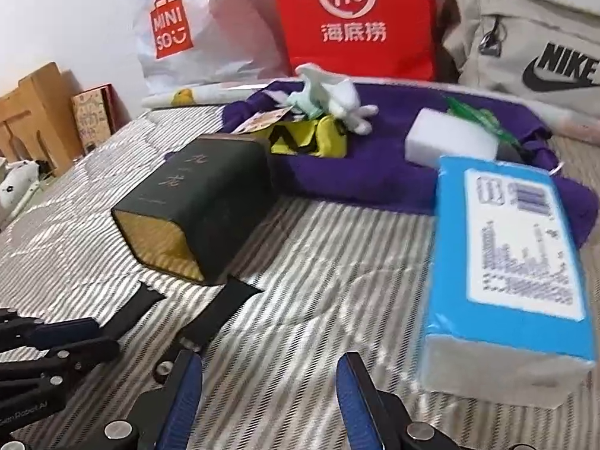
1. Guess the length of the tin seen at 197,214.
approximately 13.6 centimetres
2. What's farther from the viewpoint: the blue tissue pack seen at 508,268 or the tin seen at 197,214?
the tin
